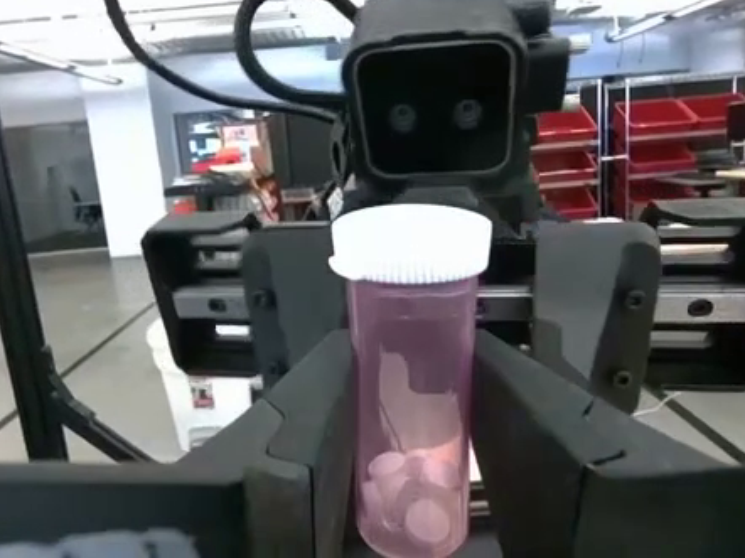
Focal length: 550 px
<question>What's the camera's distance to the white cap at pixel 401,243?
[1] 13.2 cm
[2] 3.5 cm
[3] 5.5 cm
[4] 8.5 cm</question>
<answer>4</answer>
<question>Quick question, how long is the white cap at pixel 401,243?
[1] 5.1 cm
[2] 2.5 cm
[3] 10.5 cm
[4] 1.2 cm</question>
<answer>2</answer>
